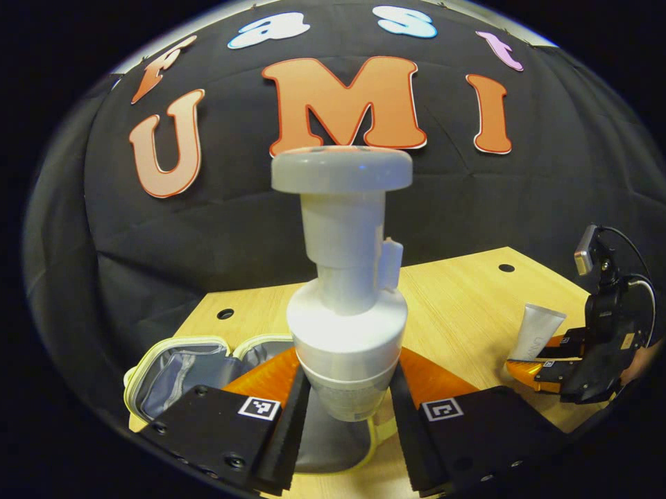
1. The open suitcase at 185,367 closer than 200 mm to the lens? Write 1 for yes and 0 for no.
0
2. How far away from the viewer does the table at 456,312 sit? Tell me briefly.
445 mm, roughly.
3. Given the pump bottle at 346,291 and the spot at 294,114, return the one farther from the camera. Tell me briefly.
The spot at 294,114, I'd say.
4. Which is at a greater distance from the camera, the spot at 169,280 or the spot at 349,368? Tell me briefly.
Probably the spot at 169,280.
